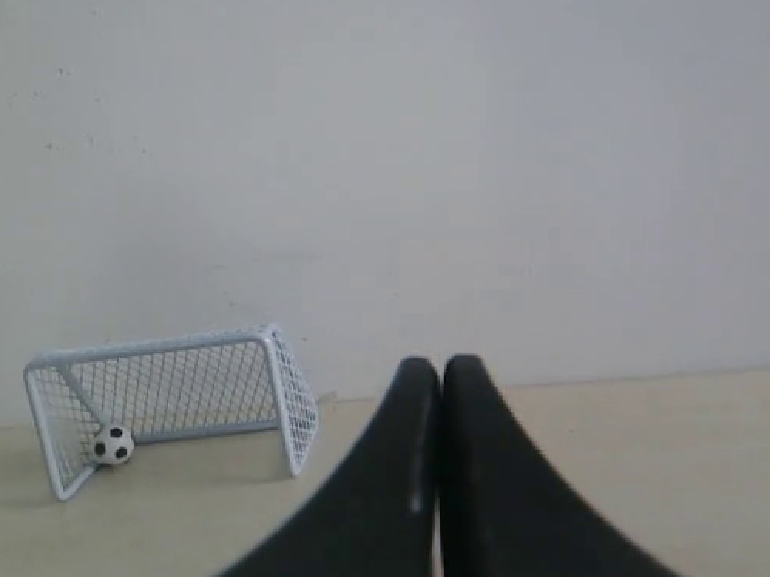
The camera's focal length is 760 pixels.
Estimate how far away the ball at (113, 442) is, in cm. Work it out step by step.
Physical span ≈ 3.5 cm
Edge pixels: (113, 425), (113, 465)
Span in the image = 465 - 425 = 40 px
Depth = focal length × physical span / span in the image = 760 × 3.5 / 40 = 66.5 cm
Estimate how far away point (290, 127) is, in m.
0.664
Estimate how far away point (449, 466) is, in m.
0.094
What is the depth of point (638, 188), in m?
0.649
